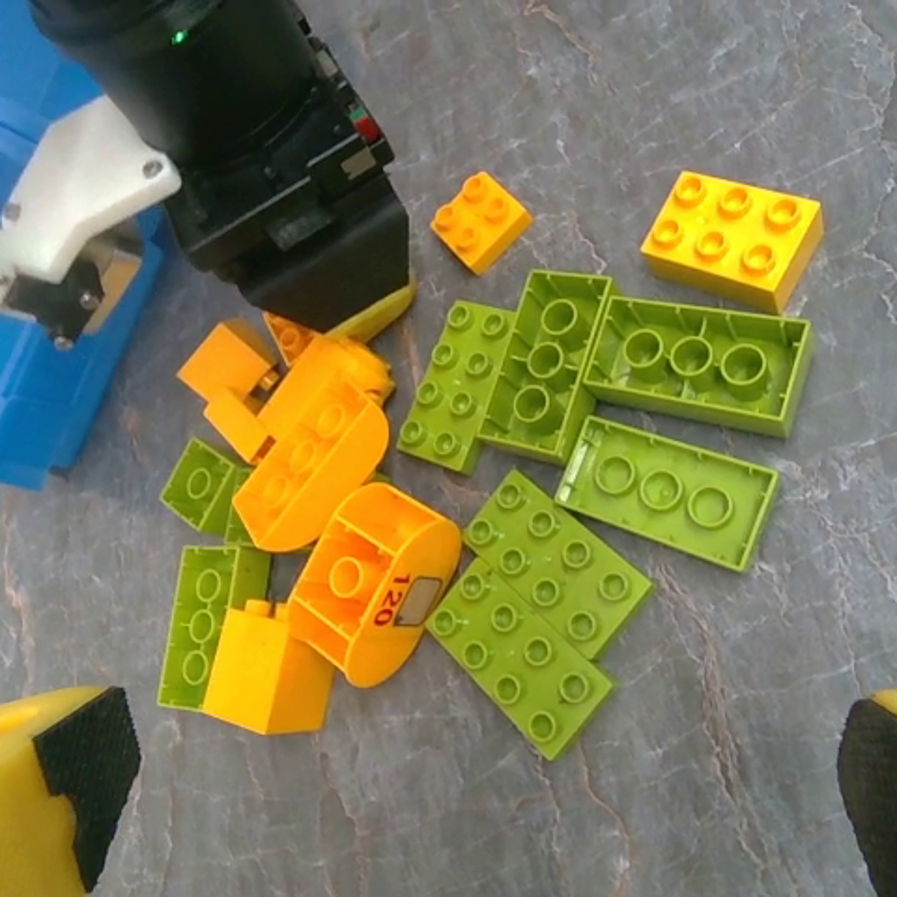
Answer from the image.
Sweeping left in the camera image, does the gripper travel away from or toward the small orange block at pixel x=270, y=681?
Toward.
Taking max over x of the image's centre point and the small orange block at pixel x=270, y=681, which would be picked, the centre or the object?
The centre.
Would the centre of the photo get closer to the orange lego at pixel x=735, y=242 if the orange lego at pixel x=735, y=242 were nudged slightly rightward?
No.
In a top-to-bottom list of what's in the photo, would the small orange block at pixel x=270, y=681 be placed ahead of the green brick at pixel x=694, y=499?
No.
